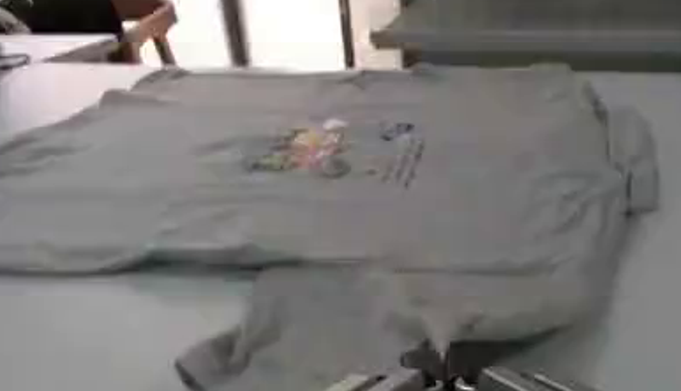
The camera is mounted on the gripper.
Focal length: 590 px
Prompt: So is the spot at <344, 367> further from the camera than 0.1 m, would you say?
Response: Yes.

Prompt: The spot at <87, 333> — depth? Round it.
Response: 32 cm.

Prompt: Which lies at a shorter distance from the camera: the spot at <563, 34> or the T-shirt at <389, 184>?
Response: The T-shirt at <389, 184>.

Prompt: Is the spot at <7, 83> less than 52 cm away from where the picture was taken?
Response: No.

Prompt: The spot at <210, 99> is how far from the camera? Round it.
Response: 70 cm.

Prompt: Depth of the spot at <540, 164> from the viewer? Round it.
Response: 44 cm.

